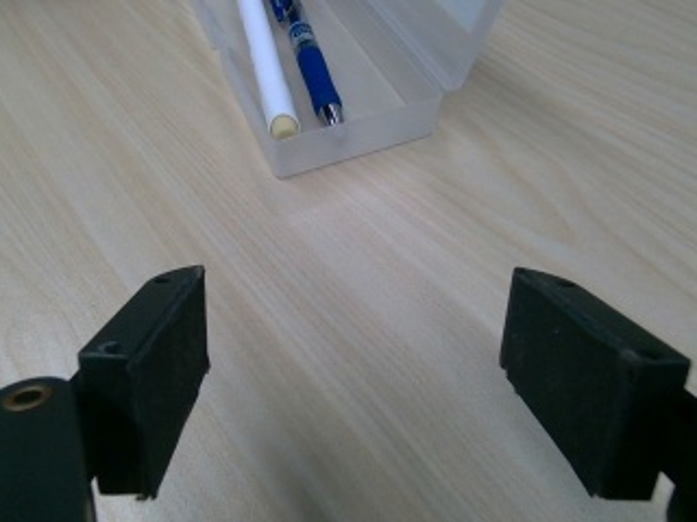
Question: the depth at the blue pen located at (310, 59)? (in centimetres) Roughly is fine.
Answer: About 20 cm from the camera.

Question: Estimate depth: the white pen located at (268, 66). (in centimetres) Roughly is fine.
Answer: 20 cm from the camera.

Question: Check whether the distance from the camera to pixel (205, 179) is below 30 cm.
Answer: Yes

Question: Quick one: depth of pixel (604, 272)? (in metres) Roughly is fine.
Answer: 0.17 m.

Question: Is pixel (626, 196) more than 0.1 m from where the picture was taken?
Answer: Yes

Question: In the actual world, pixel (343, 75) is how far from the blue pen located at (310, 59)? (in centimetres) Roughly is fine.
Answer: Roughly 2 cm.

